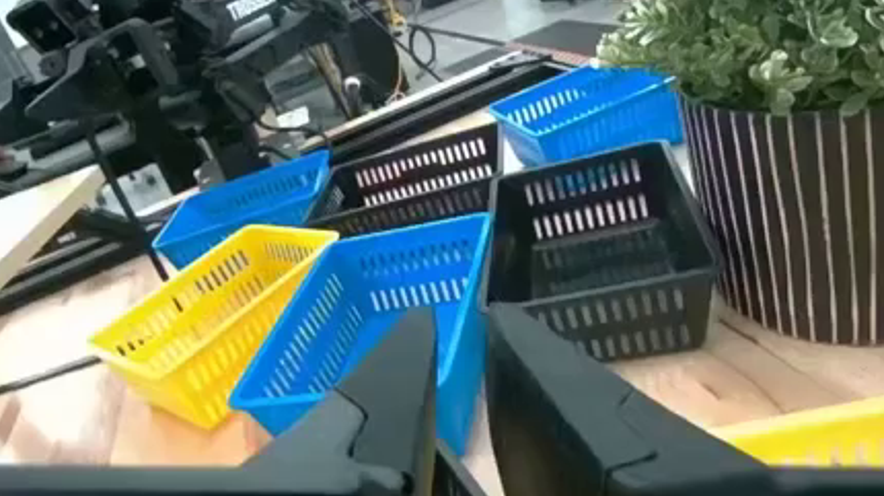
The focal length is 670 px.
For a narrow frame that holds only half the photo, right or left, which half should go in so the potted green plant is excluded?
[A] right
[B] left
[B]
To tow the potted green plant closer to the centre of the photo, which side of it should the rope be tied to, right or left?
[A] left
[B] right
[A]
